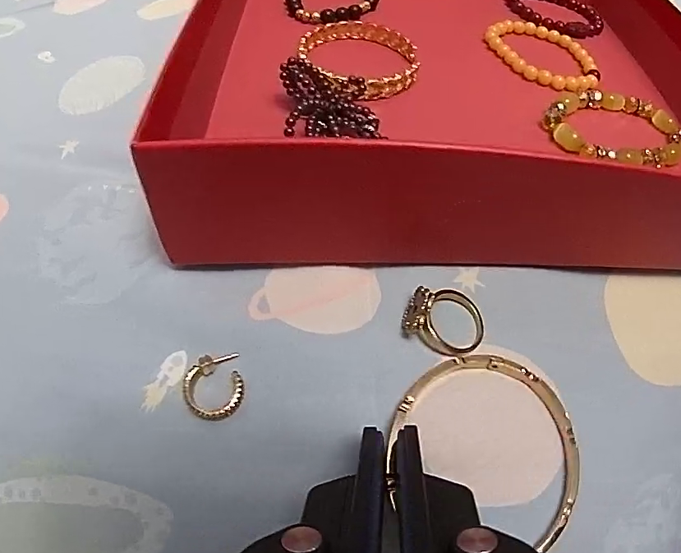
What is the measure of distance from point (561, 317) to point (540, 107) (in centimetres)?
11.2

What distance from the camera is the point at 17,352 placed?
141 mm

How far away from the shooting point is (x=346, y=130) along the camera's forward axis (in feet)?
0.617

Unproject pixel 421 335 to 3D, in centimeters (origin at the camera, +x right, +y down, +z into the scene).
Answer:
(2.4, 1.7, 14.6)

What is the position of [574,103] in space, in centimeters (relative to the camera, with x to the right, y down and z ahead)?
(10.7, -8.3, 20.9)

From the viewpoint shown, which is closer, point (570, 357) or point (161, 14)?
point (570, 357)

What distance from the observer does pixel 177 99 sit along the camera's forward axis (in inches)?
5.83

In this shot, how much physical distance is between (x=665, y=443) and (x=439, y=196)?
0.345 ft

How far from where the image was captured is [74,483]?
0.395ft

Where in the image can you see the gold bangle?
(540, 426)

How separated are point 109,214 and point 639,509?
201mm

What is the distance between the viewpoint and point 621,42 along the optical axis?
0.872 ft

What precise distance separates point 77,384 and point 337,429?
80 mm

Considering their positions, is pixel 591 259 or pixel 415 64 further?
pixel 415 64

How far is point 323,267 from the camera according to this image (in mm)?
158

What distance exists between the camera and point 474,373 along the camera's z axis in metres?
0.140

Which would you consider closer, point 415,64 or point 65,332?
point 65,332

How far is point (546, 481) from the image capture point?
0.123 m
